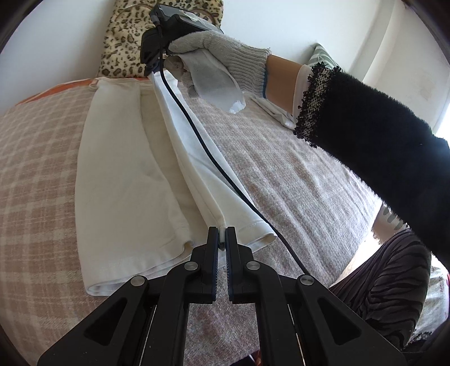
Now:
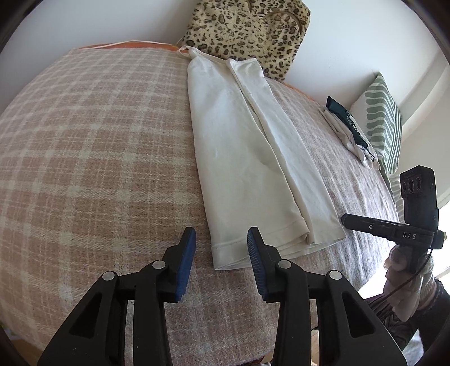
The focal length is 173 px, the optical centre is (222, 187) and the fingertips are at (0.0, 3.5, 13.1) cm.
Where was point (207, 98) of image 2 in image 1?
[96, 128]
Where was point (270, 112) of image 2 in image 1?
[172, 115]
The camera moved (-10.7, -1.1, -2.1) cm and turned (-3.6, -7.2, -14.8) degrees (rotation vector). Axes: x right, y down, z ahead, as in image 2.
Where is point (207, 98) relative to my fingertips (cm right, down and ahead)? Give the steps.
Same point in image 1: (96, 128)
Lens distortion: too large to triangulate
Depth ≈ 22.3 cm
Right of the camera ≈ -2.1 cm
Down from the camera ≈ -12.7 cm
From the fingertips = (right, down, depth) - fingertips = (-2.1, -12.7, 22.3) - (0.0, 3.5, 13.1) = (-2.1, -16.2, 9.2) cm
Between the fingers? no
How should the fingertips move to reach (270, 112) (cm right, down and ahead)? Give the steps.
Same point in image 1: (172, 115)
Lens distortion: too large to triangulate
Depth ≈ 27.6 cm
Right of the camera ≈ 8.5 cm
Down from the camera ≈ -13.3 cm
From the fingertips = (right, down, depth) - fingertips = (8.5, -13.3, 27.6) - (0.0, 3.5, 13.1) = (8.5, -16.8, 14.5) cm
Between the fingers? no
